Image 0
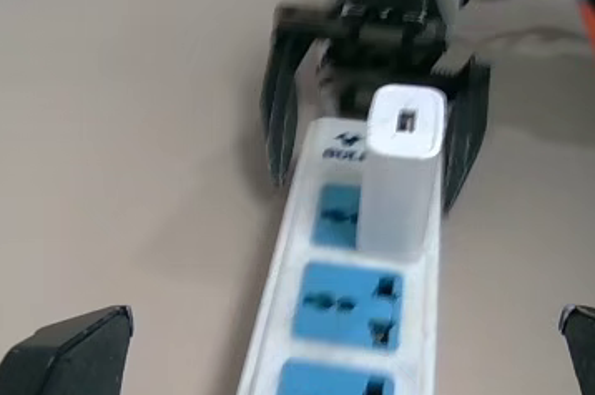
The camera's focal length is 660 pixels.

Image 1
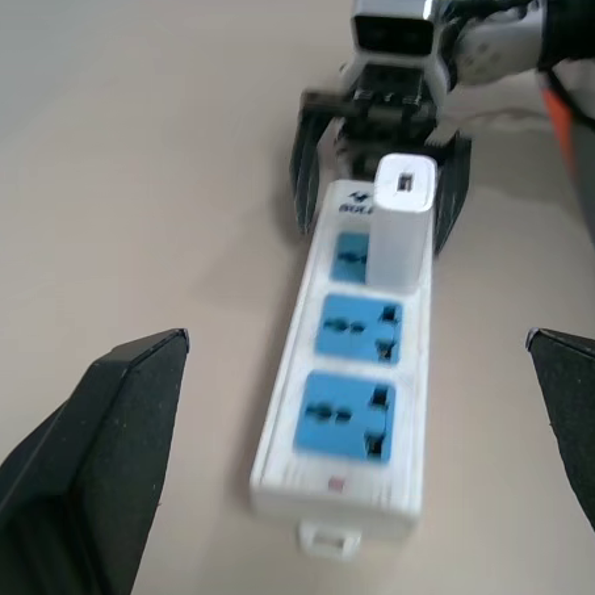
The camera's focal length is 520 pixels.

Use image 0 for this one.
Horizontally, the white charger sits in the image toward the right.
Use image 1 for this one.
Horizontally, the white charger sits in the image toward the right.
